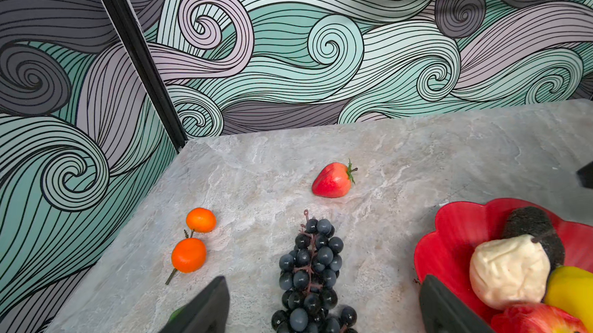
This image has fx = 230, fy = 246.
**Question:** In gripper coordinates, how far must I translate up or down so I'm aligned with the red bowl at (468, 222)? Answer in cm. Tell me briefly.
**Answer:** It's 13.4 cm down in the gripper's frame.

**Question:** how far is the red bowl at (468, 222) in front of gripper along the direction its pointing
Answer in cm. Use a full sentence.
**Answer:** Ignoring sideways offset, the red bowl at (468, 222) is ahead of the fingertips along the tool axis by 17.5 cm.

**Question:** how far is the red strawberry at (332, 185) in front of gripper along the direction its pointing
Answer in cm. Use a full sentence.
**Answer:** Ignoring sideways offset, the red strawberry at (332, 185) is ahead of the fingertips along the tool axis by 26.3 cm.

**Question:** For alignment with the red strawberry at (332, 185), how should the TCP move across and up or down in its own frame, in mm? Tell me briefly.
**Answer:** It's 13 mm right and 139 mm down.

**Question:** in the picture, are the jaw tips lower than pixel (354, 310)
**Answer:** No.

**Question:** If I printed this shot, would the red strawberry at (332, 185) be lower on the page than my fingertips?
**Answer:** No.

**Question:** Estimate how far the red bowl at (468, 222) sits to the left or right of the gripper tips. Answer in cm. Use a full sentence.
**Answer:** Measured sideways from the fingers, the position of the red bowl at (468, 222) is 19.7 cm right.

